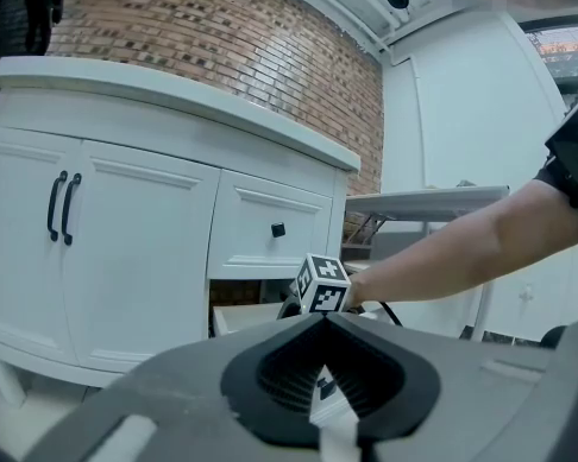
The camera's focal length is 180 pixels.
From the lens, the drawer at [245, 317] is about 40.8 cm away.
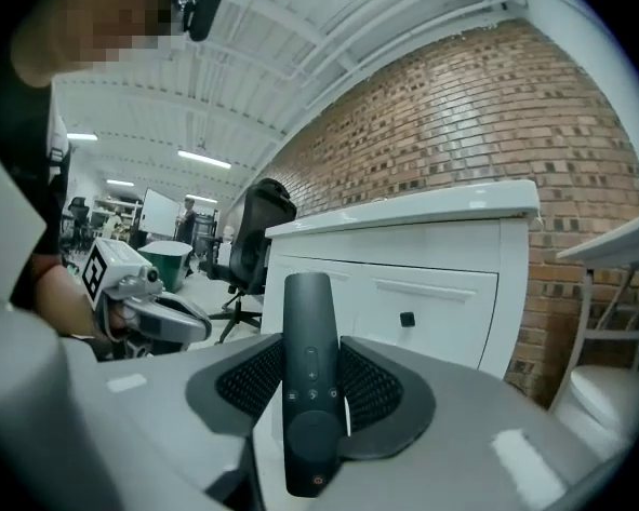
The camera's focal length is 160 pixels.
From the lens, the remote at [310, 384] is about 8.6 cm away.
